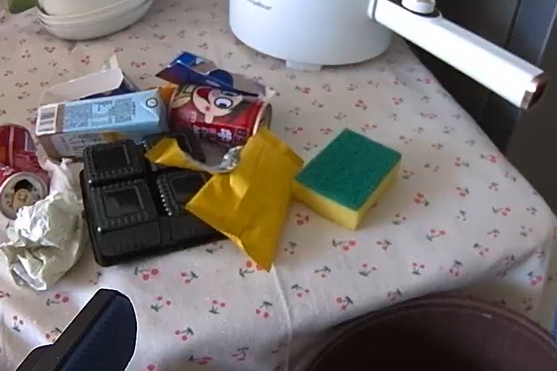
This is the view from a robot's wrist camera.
If I put my fingers on the right side of the yellow wrapper, from the camera's view, are they between the yellow wrapper and the green-yellow sponge? Format: JSON
=> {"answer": "yes"}
Does the green-yellow sponge sit sideways between the yellow wrapper and the image's left edge? Format: JSON
=> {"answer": "no"}
